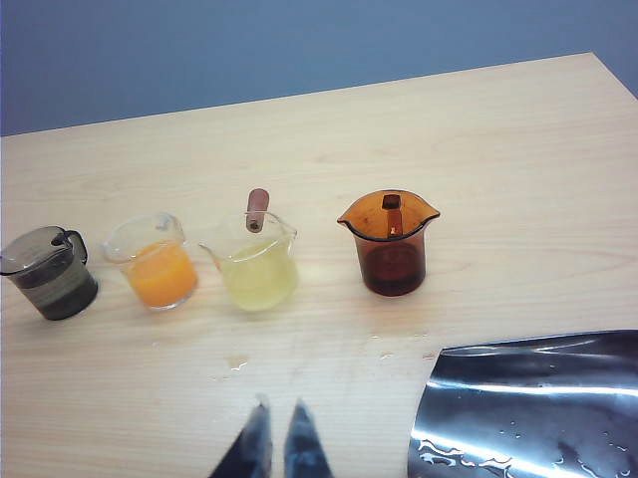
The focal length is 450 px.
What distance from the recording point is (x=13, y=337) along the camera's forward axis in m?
0.388

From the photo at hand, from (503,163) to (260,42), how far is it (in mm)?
383

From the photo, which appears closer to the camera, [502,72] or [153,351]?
[153,351]

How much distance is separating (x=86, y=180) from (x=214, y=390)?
40.5 cm

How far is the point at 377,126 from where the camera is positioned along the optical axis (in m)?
0.554

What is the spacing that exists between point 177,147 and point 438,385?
478mm

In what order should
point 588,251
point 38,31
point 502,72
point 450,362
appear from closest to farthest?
1. point 450,362
2. point 588,251
3. point 502,72
4. point 38,31

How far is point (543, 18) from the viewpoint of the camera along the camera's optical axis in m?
0.585

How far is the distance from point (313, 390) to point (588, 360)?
162mm

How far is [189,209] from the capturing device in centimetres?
49.1

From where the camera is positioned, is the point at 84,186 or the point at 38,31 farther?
the point at 38,31

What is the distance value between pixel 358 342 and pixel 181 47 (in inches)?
20.89

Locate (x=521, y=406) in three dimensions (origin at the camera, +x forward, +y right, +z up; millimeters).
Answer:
(257, 111, -96)

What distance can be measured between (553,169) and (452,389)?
0.847 feet

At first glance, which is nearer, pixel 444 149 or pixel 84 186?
pixel 444 149

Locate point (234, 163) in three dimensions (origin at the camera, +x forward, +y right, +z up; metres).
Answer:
(0.552, -0.110, 0.090)

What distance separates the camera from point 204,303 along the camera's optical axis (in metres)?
0.378

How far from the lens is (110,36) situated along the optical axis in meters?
0.650

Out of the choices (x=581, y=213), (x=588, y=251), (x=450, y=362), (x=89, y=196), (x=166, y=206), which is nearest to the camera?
(x=450, y=362)

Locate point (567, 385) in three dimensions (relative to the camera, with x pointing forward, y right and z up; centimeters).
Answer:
(25.2, 13.4, -8.2)

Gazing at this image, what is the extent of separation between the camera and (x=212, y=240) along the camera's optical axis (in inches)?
14.22

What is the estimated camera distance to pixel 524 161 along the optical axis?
445 mm

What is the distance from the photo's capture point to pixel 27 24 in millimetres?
648
